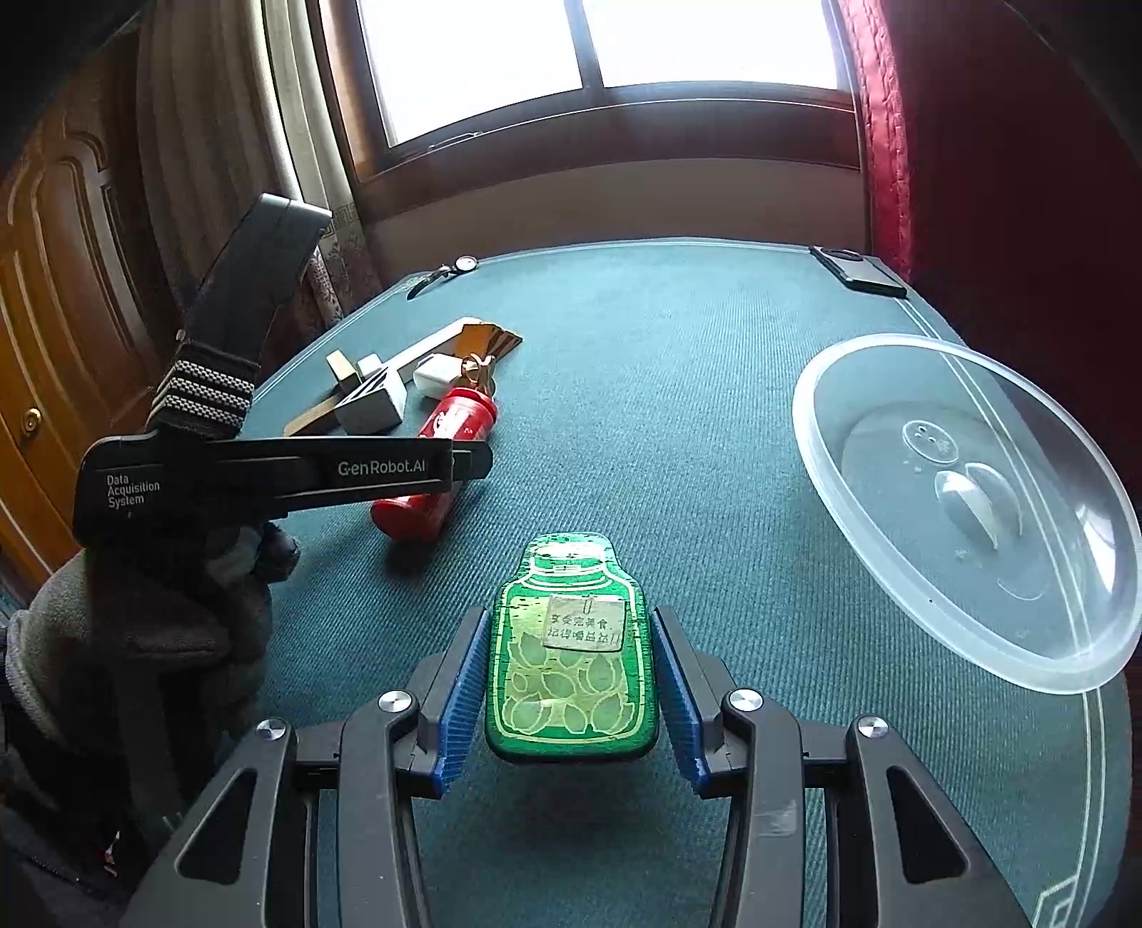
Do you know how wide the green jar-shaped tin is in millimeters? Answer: roughly 40 millimeters
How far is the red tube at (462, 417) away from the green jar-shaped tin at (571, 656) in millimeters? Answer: roughly 158 millimeters
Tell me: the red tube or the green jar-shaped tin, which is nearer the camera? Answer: the green jar-shaped tin
